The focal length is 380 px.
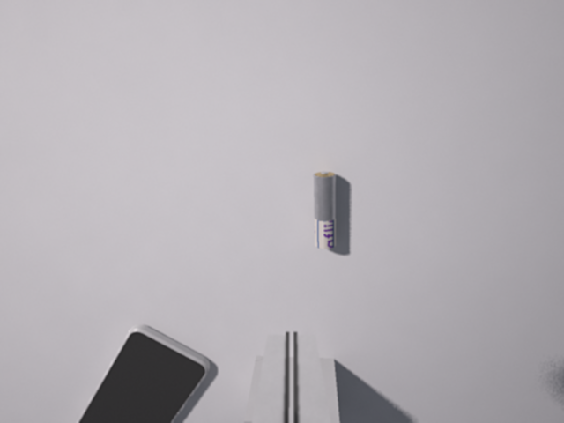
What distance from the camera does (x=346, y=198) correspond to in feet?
0.847

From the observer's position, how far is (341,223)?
26.4 cm

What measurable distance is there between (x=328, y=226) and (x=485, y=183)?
0.105m

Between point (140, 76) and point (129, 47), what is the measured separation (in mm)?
18

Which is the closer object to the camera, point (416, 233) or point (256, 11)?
point (256, 11)

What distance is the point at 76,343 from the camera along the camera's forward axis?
315 mm

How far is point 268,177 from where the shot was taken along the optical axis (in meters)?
0.257

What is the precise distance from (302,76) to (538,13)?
13.6 centimetres

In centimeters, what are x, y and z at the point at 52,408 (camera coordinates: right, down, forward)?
(-20.5, 17.6, 34.2)

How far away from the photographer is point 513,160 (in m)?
0.243

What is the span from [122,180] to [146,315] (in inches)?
4.34

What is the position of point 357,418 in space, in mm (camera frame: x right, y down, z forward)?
(63, 174, 323)

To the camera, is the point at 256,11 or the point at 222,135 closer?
the point at 256,11

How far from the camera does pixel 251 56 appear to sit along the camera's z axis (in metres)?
0.232

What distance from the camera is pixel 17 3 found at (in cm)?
23.0

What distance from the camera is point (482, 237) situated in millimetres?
261

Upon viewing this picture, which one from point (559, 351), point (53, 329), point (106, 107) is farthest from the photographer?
point (53, 329)

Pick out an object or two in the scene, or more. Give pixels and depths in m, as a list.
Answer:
- phone (146, 381): 0.313 m
- battery (324, 210): 0.247 m
